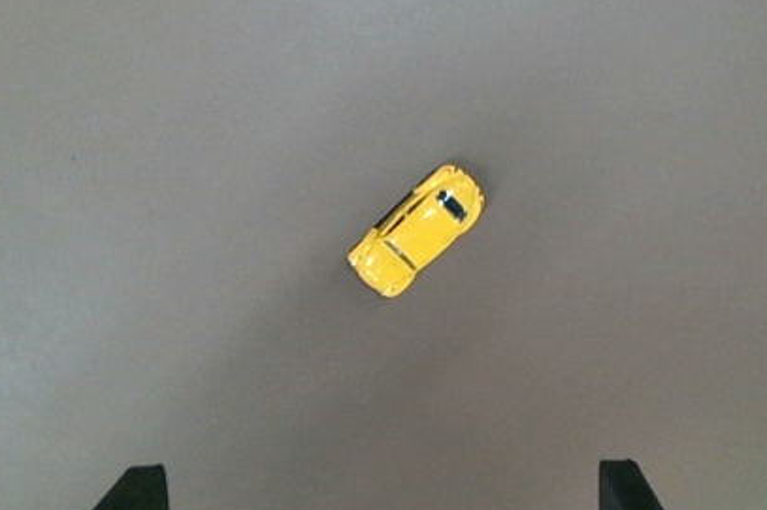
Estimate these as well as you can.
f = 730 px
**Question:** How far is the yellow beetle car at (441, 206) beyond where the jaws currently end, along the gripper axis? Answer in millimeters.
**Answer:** That'd be 347 mm.

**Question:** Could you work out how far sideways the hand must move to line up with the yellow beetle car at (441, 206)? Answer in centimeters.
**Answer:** 1.8 cm to the right, roughly.

